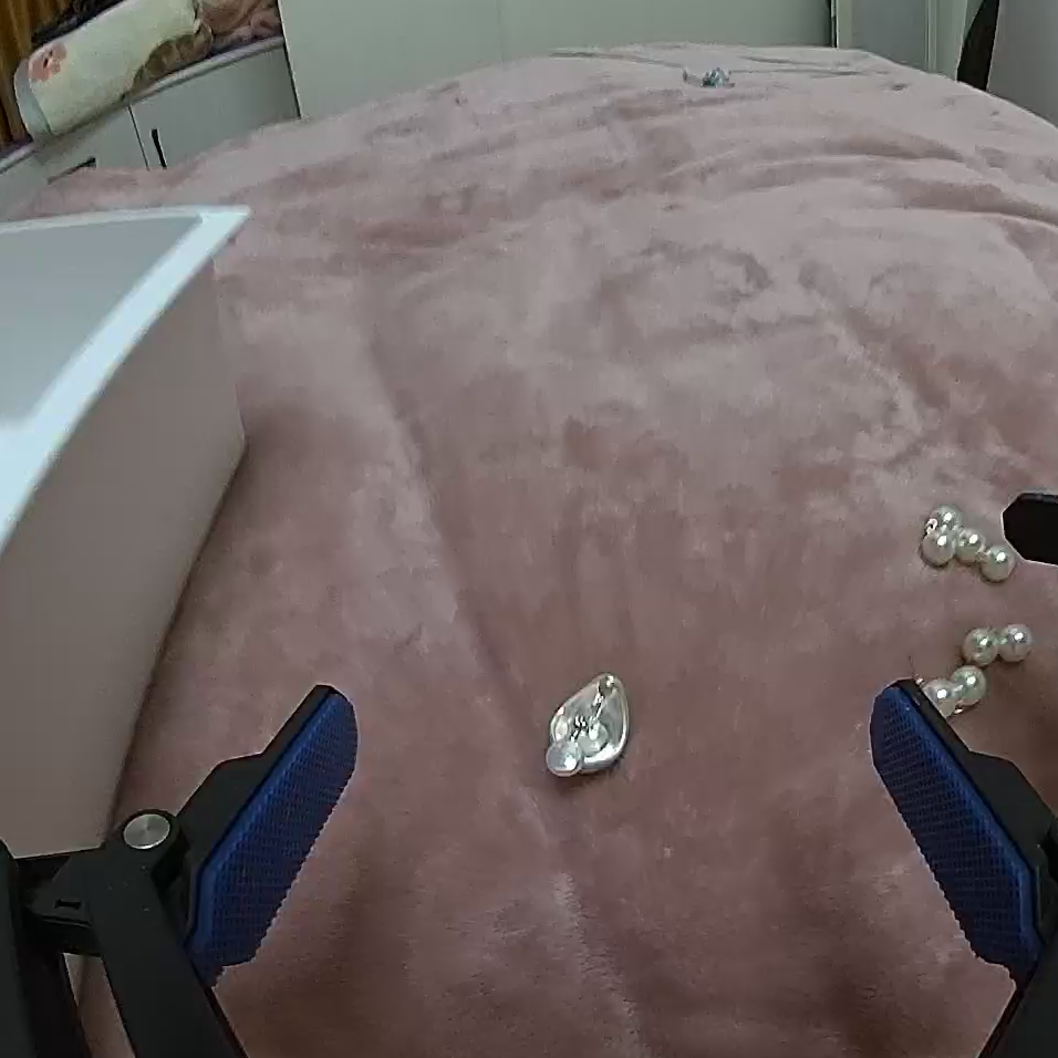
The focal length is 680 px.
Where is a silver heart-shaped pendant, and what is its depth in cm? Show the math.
Position in the image: (587, 725)
Endpoints: (549, 725), (629, 725)
Span in pixels = 629 − 549 = 80 px
Actual span ≈ 2.0 cm
Depth = focal length × actual span / span in pixels = 680 × 2.0 / 80 = 17.0 cm
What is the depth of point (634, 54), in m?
0.627
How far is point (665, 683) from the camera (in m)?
0.178
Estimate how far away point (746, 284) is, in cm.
31.5
